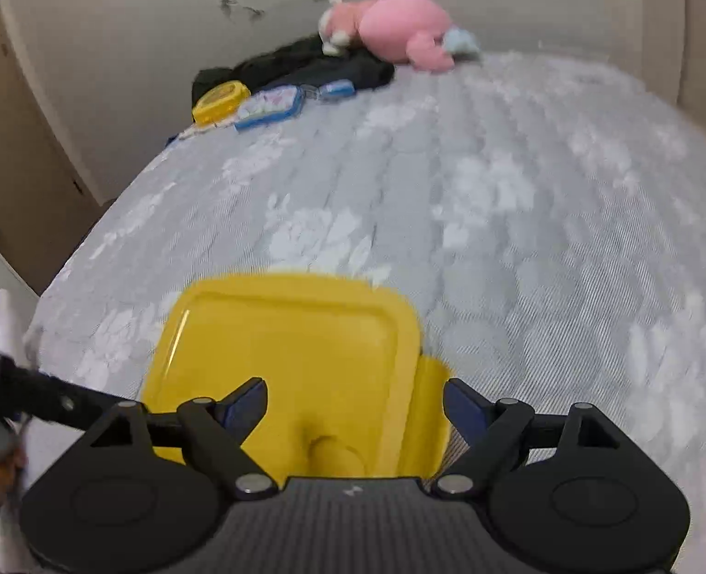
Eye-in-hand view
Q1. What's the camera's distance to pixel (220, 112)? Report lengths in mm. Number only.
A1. 734

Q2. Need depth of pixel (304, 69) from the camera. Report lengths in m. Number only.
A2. 0.728

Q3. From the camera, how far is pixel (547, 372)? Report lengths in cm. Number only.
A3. 23.0

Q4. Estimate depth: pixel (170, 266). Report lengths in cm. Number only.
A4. 41.1

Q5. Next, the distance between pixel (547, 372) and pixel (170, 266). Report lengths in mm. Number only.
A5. 443

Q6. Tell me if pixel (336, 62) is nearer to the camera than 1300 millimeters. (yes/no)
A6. Yes

